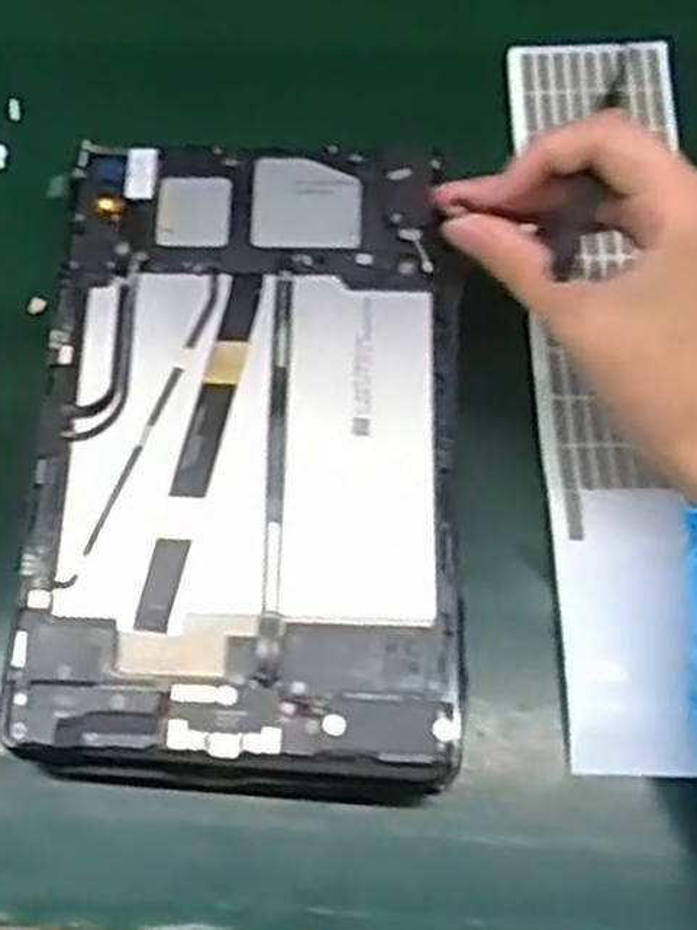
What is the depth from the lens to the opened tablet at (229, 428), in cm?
40.3
